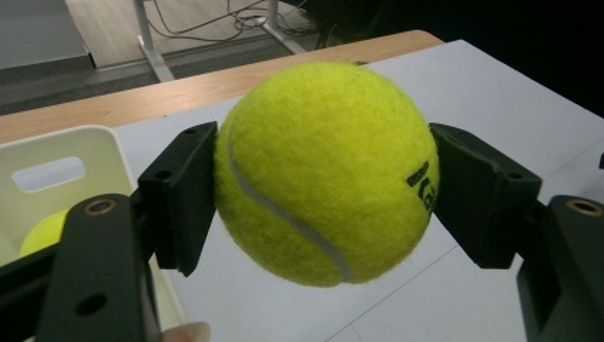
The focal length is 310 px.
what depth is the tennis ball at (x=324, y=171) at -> 6.0 centimetres
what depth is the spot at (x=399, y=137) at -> 6.4 centimetres
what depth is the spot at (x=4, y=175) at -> 20.7 centimetres
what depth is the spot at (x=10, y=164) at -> 20.4 centimetres
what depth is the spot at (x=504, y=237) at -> 7.8 centimetres
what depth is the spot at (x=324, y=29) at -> 209.5 centimetres
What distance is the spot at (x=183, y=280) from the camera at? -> 24.5 centimetres
